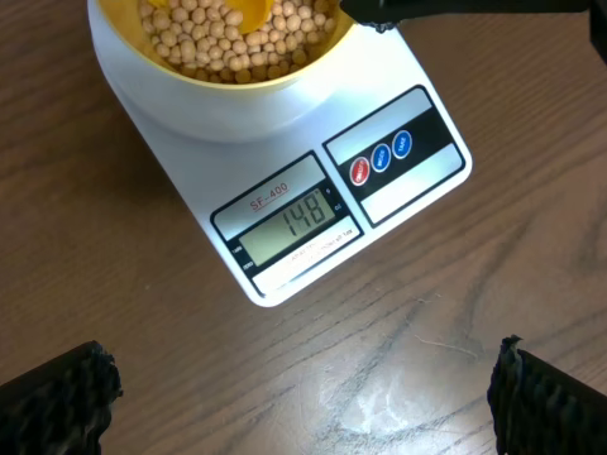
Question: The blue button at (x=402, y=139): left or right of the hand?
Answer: Right

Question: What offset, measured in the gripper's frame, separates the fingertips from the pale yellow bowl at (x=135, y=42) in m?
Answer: 0.070 m to the left, 0.067 m up, 0.113 m forward

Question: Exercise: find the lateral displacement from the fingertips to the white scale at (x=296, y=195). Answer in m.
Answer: 0.005 m to the left

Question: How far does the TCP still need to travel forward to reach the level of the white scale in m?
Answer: About 0.138 m

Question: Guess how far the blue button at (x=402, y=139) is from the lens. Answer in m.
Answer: About 0.230 m

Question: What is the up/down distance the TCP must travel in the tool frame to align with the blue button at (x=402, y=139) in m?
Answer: 0.015 m up

